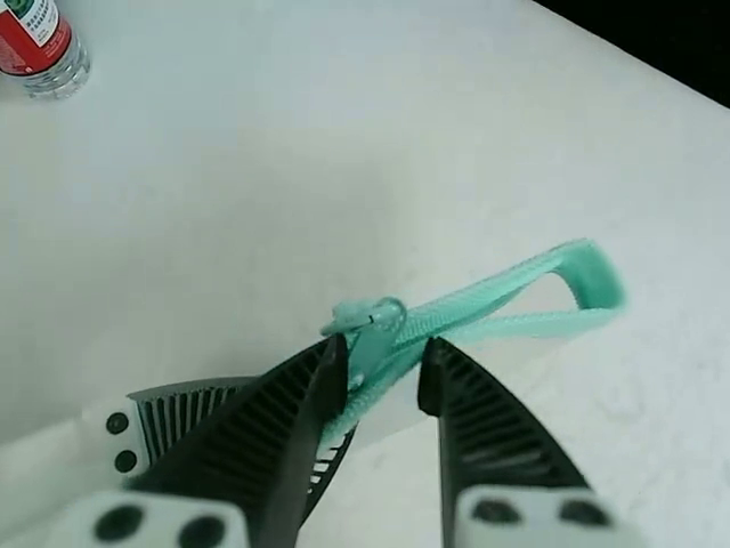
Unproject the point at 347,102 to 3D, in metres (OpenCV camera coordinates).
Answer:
(-0.020, -0.128, 0.382)

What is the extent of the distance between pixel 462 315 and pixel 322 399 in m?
0.06

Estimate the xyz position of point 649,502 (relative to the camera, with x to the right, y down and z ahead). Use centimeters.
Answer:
(16.8, 13.9, 31.4)

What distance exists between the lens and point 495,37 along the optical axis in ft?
1.29

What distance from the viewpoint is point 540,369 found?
0.33 meters

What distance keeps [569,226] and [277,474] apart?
1.035 ft

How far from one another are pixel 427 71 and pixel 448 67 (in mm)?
17

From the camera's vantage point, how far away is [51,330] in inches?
13.32

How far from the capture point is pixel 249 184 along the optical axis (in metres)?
0.36

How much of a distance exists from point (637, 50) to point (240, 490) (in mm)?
438

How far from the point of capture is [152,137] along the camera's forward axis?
1.227 feet

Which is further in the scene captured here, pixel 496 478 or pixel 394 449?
pixel 394 449

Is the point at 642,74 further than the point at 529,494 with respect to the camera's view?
Yes

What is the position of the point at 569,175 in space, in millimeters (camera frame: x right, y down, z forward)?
(139, -70, 366)

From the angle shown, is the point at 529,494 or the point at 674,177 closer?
the point at 529,494

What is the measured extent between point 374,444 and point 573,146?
0.25 meters

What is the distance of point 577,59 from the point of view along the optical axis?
1.278ft

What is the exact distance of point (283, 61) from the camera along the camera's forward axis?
1.280 ft

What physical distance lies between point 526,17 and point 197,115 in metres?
0.26

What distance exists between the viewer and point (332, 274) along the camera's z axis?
13.70 inches

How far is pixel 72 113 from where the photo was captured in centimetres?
37.8
